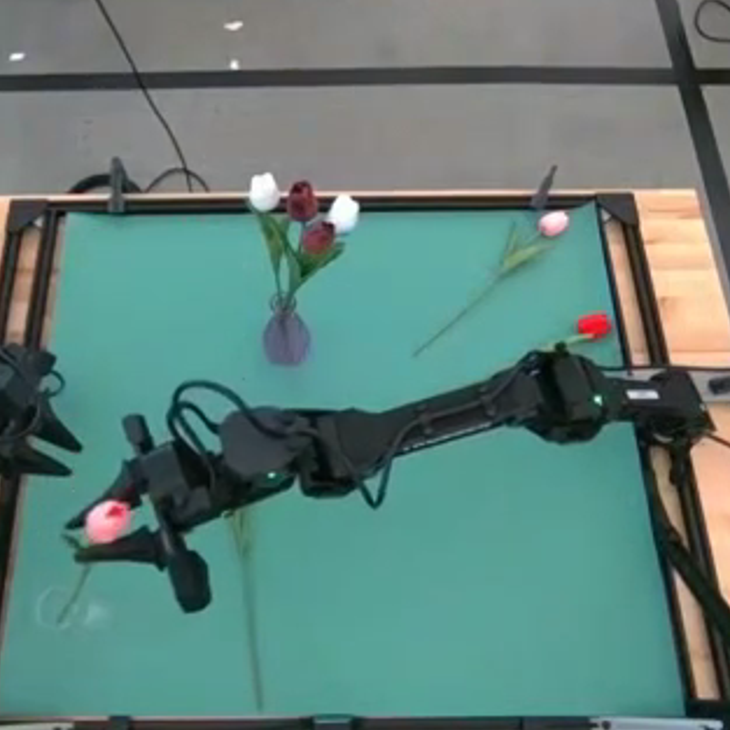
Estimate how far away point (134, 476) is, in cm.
67.1
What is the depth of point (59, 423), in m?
0.819
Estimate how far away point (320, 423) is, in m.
0.702
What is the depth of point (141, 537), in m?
0.639
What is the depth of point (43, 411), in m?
0.804
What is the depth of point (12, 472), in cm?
78.3
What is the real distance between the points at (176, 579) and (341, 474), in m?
0.171
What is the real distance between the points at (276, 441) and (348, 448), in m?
0.103
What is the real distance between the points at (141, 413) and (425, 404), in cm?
26.8
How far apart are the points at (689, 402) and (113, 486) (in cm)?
67.5
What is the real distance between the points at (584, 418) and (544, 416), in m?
0.058
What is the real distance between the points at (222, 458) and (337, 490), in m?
0.109
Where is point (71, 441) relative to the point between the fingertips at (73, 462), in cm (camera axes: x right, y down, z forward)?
-0.4, -2.2, 0.5
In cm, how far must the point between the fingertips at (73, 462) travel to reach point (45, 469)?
3.6
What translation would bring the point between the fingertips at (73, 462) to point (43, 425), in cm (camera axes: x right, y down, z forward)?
-3.3, -4.1, 0.0
